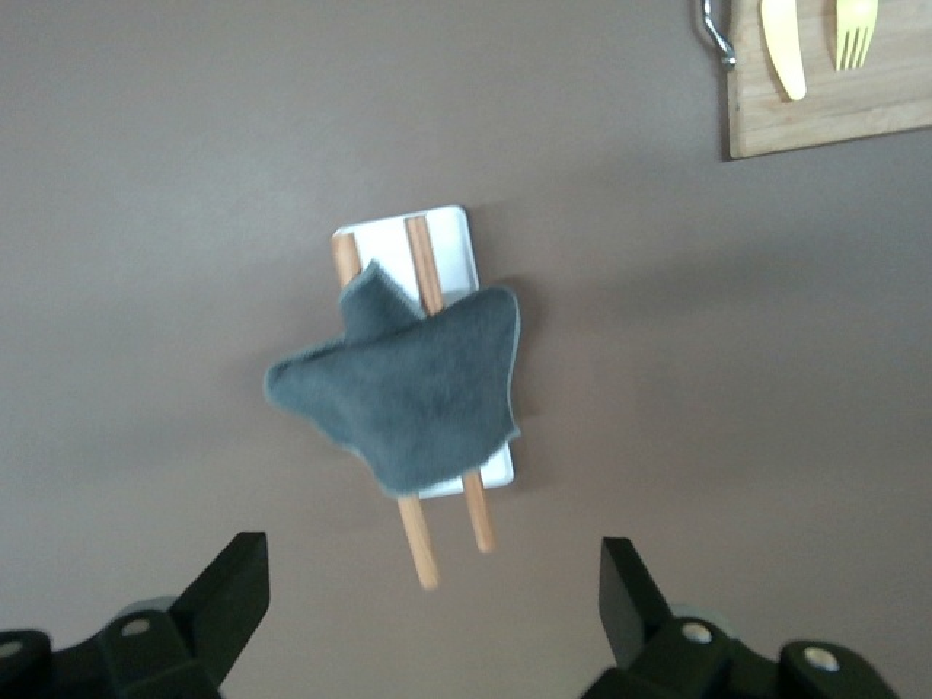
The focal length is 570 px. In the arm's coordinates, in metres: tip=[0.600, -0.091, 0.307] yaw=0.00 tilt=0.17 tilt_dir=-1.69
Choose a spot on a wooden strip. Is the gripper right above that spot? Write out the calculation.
Wooden strip: pixel (347, 262)
Where the gripper would land: (460, 374)
Error right in the picture ≈ -0.063 m
Error up in the picture ≈ 0.074 m
Picture right, in the arm's axes = (cos(yaw), sin(yaw)) = (cos(0.00), sin(0.00)) = (1.000, 0.000)
Picture up, in the arm's axes = (-sin(yaw), cos(yaw)) = (0.000, 1.000)
Move = error right · picture right + error up · picture up = -0.063 · (1.000, 0.000) + 0.074 · (0.000, 1.000) = (-0.063, 0.074) m
New position = tip + move = (0.600, -0.091) + (-0.063, 0.074) = (0.537, -0.017) m
Length of the move = √((-0.063)² + 0.074²) = 0.097 m
Lined up (within 0.02 m)? 0.097 ≥ 0.02, so no
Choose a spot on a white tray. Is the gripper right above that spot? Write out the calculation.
White tray: pixel (380, 239)
Where the gripper would land: (460, 374)
Error right in the picture ≈ -0.064 m
Error up in the picture ≈ 0.081 m
Picture right, in the arm's axes = (cos(yaw), sin(yaw)) = (cos(0.00), sin(0.00)) = (1.000, 0.000)
Picture up, in the arm's axes = (-sin(yaw), cos(yaw)) = (0.000, 1.000)
Move = error right · picture right + error up · picture up = -0.064 · (1.000, 0.000) + 0.081 · (0.000, 1.000) = (-0.064, 0.081) m
New position = tip + move = (0.600, -0.091) + (-0.064, 0.081) = (0.536, -0.010) m
Length of the move = √((-0.064)² + 0.081²) = 0.103 m
Lined up (within 0.02 m)? 0.103 ≥ 0.02, so no
